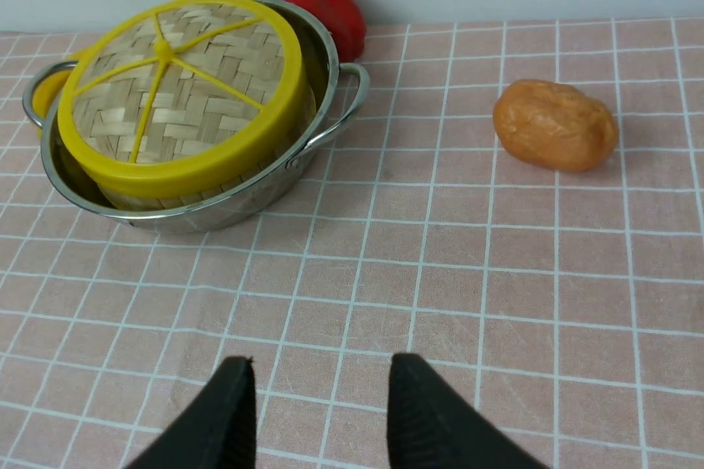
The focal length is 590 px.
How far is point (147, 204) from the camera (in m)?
0.48
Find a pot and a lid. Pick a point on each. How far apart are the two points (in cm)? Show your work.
Pot: at (206, 215), depth ≈ 48.6 cm
Lid: at (198, 62), depth ≈ 50.8 cm
Gap across the image ≈ 13.3 cm
Depth gap = 50.8 − 48.6 = 2.2 cm
Distance = √(gap across the image² + depth gap²) = √(13.3² + 2.2²) = 13.5 cm
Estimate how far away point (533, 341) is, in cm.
40.7
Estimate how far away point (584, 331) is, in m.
0.40
